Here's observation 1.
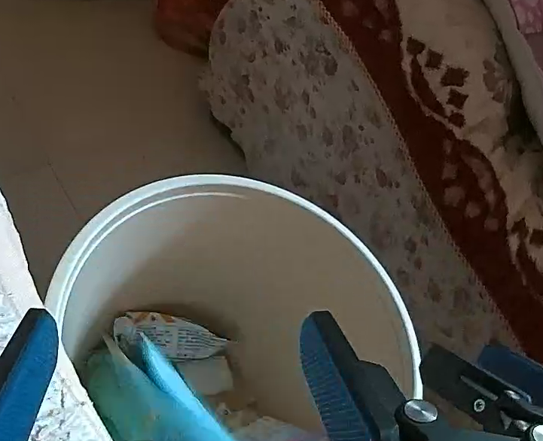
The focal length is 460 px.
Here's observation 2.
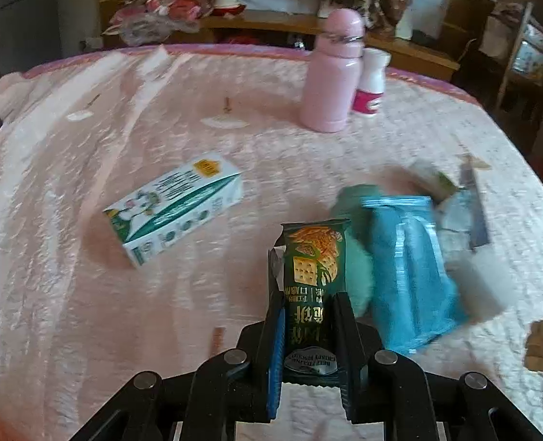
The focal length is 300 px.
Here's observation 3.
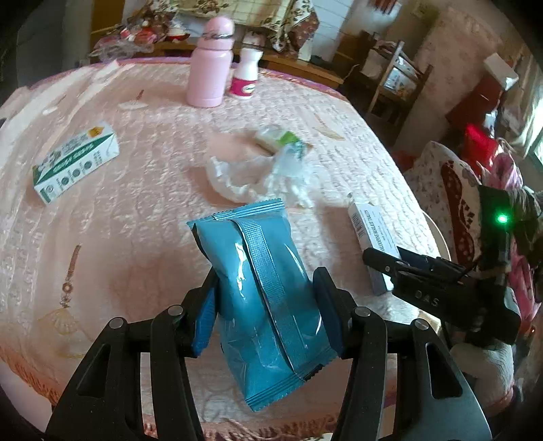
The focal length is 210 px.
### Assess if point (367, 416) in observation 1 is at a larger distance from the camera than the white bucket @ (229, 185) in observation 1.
no

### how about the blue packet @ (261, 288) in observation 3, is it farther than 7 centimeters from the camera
yes

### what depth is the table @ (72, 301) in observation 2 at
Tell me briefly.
About 20.0 centimeters.

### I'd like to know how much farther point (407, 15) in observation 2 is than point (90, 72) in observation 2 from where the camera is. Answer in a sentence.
It's 70.1 centimeters farther away.

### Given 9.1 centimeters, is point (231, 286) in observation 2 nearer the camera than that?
no

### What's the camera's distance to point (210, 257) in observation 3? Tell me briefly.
Somewhere near 10.3 centimeters.

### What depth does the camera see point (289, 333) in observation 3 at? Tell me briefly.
Looks like 10.0 centimeters.

